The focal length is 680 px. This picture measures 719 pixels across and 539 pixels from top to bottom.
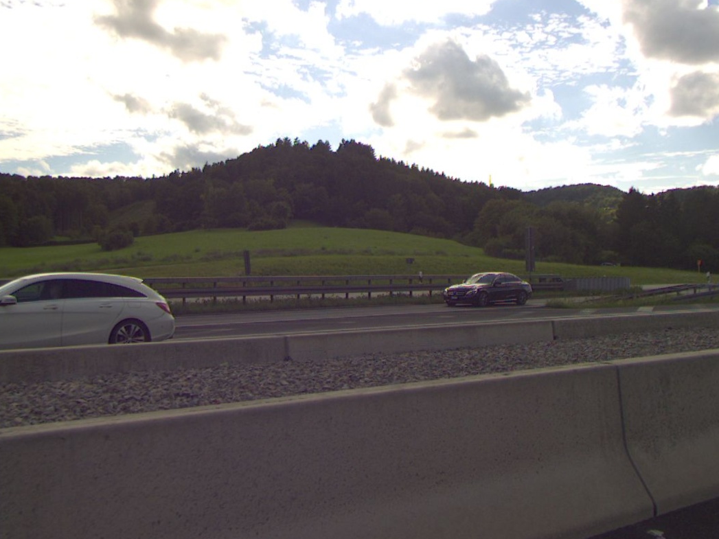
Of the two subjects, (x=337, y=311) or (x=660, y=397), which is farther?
(x=337, y=311)

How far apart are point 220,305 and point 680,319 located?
23.8ft

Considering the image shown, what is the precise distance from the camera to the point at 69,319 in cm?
1055

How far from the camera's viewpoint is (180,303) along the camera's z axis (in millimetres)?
11722

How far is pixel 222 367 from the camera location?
16.1ft

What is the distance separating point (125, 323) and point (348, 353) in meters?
6.50

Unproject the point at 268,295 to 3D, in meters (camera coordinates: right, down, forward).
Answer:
(-3.72, 1.02, 27.25)

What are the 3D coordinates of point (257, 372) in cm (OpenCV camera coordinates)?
(-74, 71, 482)

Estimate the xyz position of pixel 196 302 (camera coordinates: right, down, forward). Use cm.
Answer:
(-294, 57, 1189)

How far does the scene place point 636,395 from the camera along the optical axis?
14.5 feet

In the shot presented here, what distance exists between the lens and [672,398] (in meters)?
4.68

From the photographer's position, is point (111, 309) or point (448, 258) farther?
point (448, 258)

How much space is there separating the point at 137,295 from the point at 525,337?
22.1 feet

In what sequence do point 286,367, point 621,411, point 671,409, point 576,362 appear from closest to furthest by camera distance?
point 621,411 → point 671,409 → point 286,367 → point 576,362

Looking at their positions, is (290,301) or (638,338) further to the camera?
(290,301)

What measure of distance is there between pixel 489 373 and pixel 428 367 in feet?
1.48

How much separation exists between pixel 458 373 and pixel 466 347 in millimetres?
1533

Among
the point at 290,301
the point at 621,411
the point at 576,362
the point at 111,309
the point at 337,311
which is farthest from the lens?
the point at 290,301

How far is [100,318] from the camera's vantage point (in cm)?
1082

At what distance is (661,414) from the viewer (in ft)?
15.0

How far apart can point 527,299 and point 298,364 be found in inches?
1023

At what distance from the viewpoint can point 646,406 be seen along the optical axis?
447 cm

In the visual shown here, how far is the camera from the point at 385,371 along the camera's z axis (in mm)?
4898
